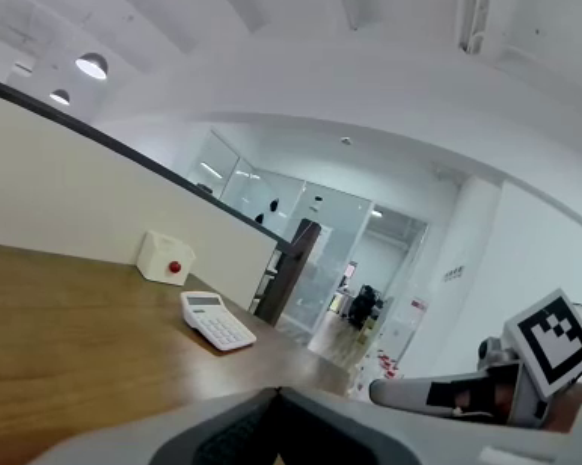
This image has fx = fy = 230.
more distant of pixel x=460, y=343 / the calculator at x=216, y=320	Pixel x=460, y=343.
depth at pixel x=394, y=248	3.9 metres.
lens-to-pixel x=332, y=68 distance	2.1 metres.
pixel x=418, y=290 depth from viewpoint	2.4 metres.
pixel x=136, y=168 observed depth	0.5 metres.
